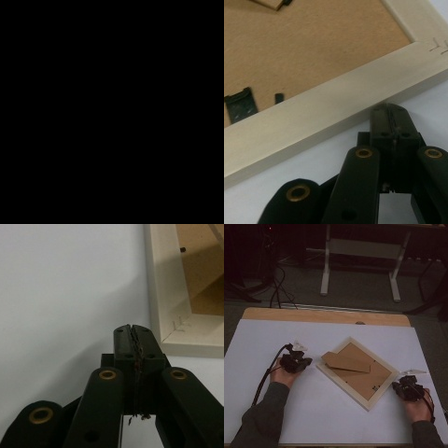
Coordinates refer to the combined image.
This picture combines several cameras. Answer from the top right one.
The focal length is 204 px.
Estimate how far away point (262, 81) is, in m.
0.121
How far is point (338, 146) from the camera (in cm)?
10.1
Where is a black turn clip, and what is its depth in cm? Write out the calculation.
Pixel: (239, 106)
Edge pixels: (227, 110), (253, 100)
Size in pixels = √((253 - 227)² + (110 - 100)²) = 28 px
True size ≈ 1.4 cm
Depth = focal length · true size / size in pixels = 204 · 1.4 / 28 = 10.2 cm
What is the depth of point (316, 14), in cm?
14.4
